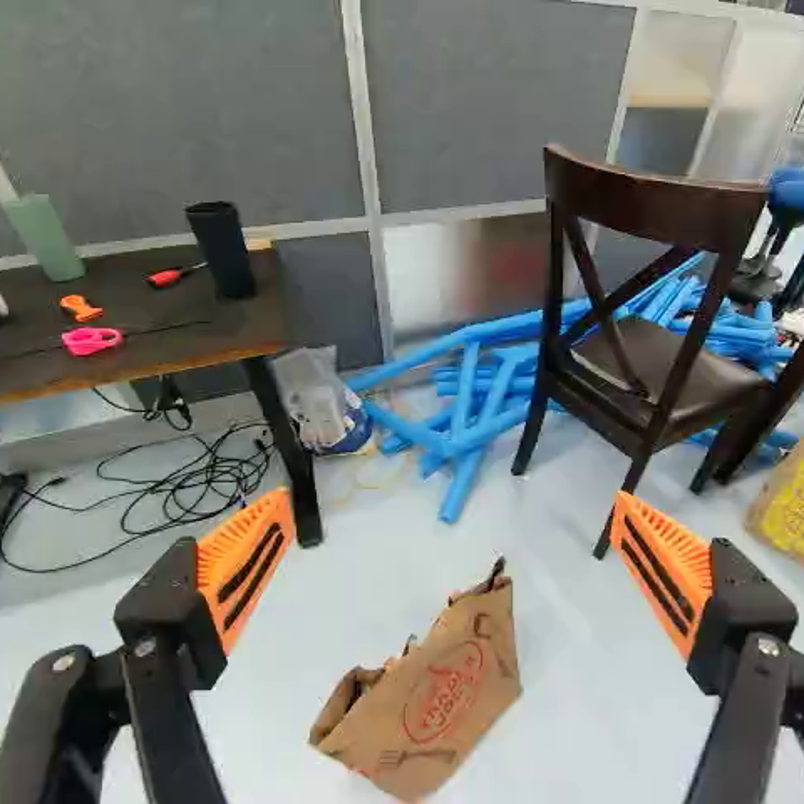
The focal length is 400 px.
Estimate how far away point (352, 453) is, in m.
1.393
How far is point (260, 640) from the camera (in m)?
0.941
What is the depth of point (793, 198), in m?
1.903
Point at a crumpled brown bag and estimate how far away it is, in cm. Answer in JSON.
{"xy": [438, 690], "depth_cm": 69.4}
